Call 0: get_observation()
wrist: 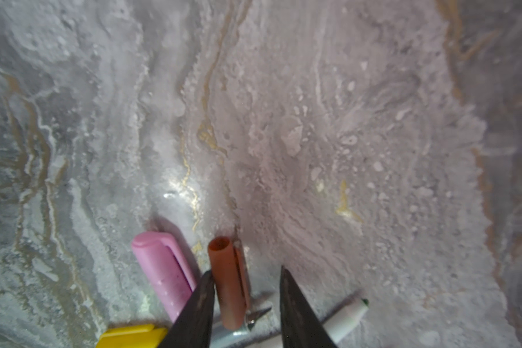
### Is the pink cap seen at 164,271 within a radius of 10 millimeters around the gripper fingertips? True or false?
False.

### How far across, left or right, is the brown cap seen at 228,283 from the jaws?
7 millimeters to the left.

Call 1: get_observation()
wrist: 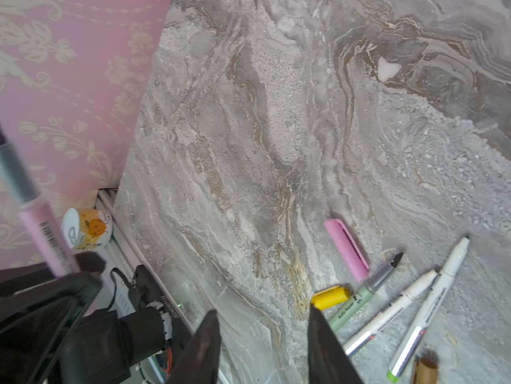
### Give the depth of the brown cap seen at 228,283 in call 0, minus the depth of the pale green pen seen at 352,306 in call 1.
-154 millimeters.

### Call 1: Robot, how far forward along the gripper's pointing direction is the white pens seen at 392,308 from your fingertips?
90 millimeters.

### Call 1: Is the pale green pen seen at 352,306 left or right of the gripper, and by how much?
85 millimeters to the right.

